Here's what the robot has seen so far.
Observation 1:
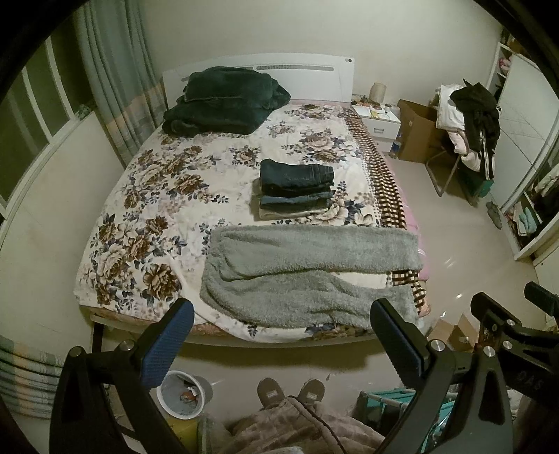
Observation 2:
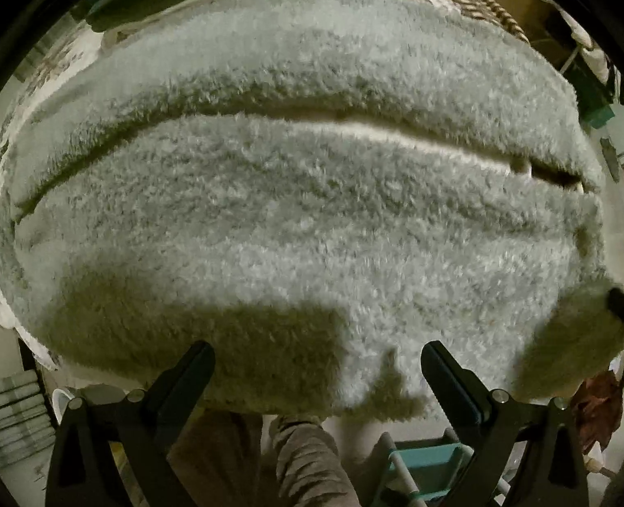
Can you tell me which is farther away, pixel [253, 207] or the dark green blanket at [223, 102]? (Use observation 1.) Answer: The dark green blanket at [223, 102]
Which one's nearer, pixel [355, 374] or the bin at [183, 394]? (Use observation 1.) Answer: The bin at [183, 394]
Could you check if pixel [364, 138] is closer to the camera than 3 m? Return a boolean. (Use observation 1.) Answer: True
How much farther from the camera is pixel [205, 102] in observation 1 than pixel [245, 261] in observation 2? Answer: 1.09 m
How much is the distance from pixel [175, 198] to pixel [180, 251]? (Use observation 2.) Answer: Roughly 0.04 m
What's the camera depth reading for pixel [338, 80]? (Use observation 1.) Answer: Roughly 1.55 m
